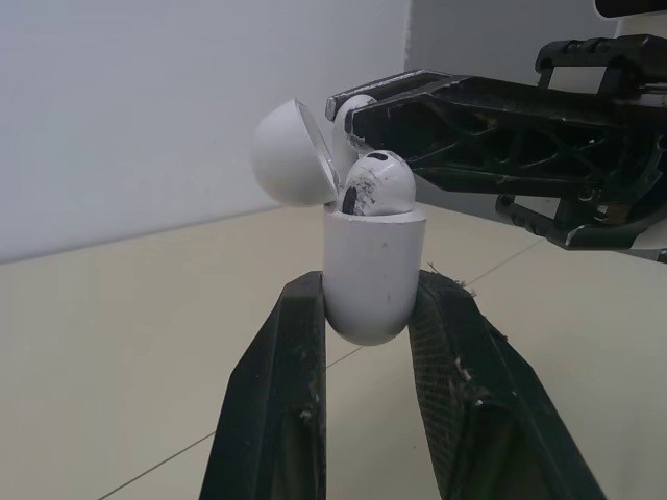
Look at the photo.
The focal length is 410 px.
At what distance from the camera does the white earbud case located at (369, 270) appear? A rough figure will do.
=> 8 cm
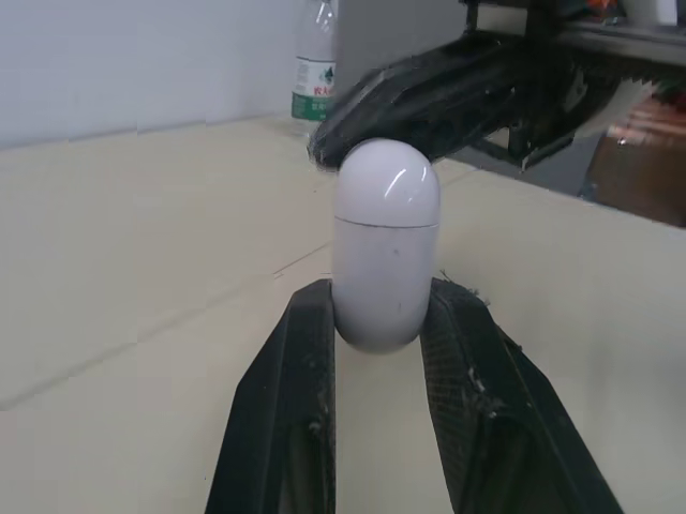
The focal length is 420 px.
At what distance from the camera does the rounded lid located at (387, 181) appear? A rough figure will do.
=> 8 cm
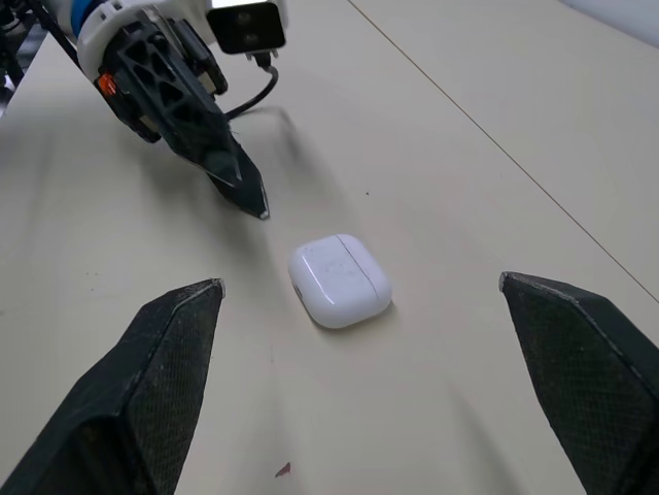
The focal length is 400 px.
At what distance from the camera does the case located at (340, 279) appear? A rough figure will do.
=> 22 cm
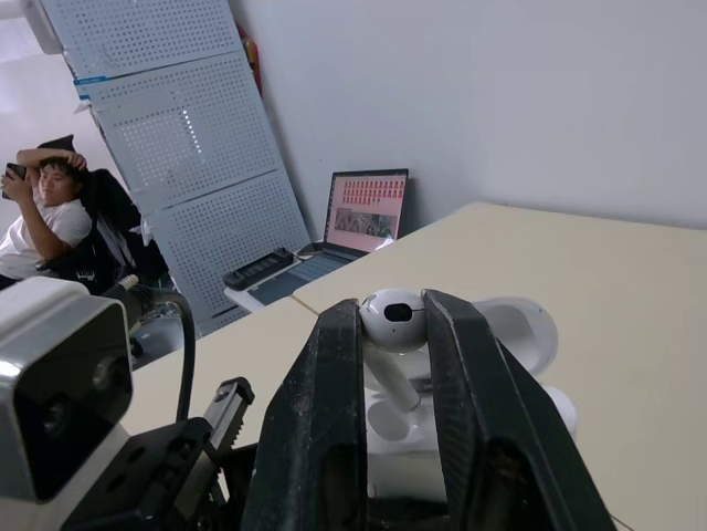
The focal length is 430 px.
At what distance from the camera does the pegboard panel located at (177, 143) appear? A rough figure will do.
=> 117 cm
